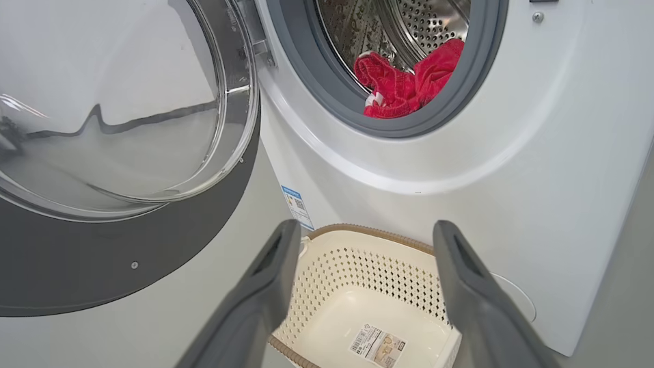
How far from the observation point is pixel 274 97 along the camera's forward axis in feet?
1.84

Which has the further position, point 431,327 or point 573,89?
point 431,327

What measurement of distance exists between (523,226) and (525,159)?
0.275ft

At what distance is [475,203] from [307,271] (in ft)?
0.99

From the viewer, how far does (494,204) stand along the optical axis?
0.36 m

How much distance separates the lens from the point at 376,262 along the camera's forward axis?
0.56 meters

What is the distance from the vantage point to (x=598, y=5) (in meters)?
0.20

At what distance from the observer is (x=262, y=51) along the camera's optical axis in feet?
1.66

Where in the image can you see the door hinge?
[253, 19]

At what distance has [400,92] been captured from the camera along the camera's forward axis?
464mm

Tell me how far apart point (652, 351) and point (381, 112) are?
476mm

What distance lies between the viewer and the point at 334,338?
53.8 cm

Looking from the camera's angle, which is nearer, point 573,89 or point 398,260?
point 573,89

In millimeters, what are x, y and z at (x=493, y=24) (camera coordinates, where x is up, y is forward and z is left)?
(137, 274, -143)

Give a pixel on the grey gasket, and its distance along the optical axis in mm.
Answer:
[486, 53], 292 mm

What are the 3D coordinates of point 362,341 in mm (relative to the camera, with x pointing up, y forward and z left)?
(-242, 521, -54)

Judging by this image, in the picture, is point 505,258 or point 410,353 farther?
point 410,353

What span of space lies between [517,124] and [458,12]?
37.9 centimetres

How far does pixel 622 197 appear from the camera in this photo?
0.26 m
